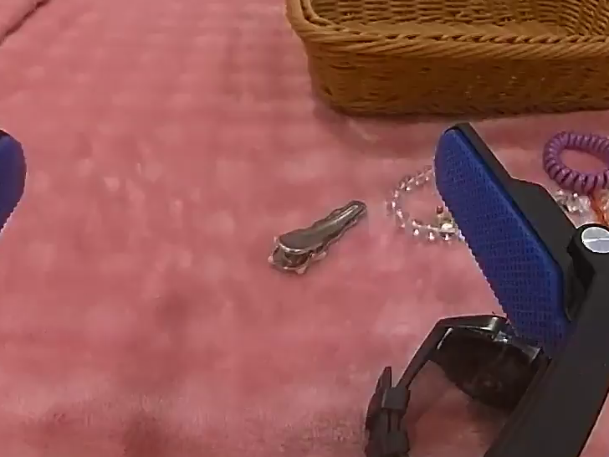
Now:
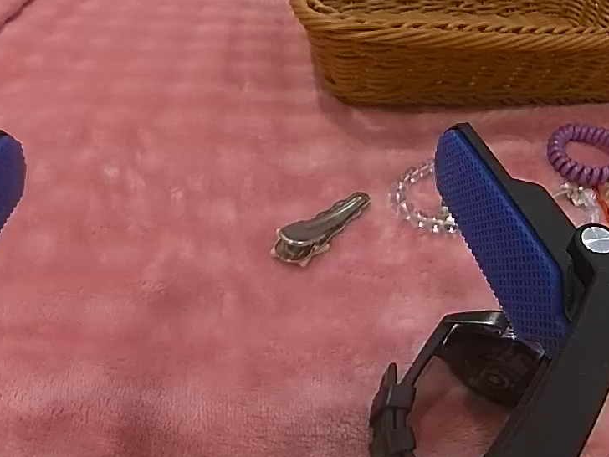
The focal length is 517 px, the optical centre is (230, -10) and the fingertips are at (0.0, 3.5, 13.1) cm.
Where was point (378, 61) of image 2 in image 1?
[374, 72]
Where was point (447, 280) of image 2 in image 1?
[441, 286]
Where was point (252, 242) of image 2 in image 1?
[250, 251]
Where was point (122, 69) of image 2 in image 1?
[122, 81]
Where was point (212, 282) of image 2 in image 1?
[211, 291]
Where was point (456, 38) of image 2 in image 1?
[451, 49]
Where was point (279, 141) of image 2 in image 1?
[277, 152]
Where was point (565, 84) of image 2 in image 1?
[560, 91]
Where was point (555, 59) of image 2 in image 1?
[550, 68]
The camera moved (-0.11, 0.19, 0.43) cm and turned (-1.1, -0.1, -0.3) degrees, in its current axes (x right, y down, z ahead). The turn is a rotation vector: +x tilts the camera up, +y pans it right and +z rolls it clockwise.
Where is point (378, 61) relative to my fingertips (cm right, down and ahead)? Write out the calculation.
In image 1: (374, 72)
Lens distortion: small
Without the rotation = (374, 72) rotated by (1.1, 0.1, 0.3) degrees = (374, 63)
Disparity in x = 374 - 378 = -4 px, too small to triangulate
Estimated depth ≈ 26.7 cm
Right of the camera ≈ 7.9 cm
Down from the camera ≈ 3.8 cm
From the fingertips = (right, down, depth) - fingertips = (7.9, 3.8, 26.7) - (0.0, 3.5, 13.1) = (7.9, 0.3, 13.6) cm
Between the fingers? no
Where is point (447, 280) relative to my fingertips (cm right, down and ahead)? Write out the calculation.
In image 1: (441, 286)
Lens distortion: too large to triangulate
Estimated depth ≈ 16.7 cm
Right of the camera ≈ 8.5 cm
Down from the camera ≈ 11.5 cm
From the fingertips = (right, down, depth) - fingertips = (8.5, 11.5, 16.7) - (0.0, 3.5, 13.1) = (8.5, 8.0, 3.6) cm
Between the fingers? no
